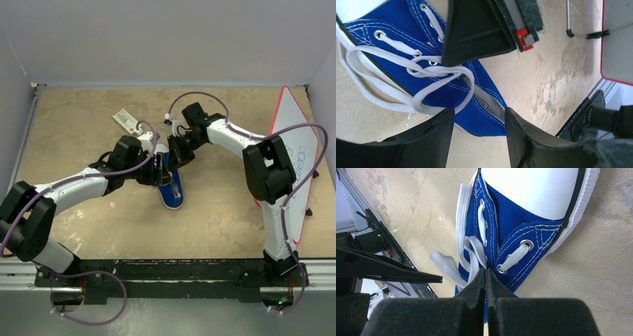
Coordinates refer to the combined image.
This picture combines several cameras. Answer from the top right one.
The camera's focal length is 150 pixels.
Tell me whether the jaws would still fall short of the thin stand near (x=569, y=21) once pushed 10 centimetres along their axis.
Yes.
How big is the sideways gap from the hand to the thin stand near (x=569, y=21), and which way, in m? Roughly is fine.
Right by 0.21 metres.
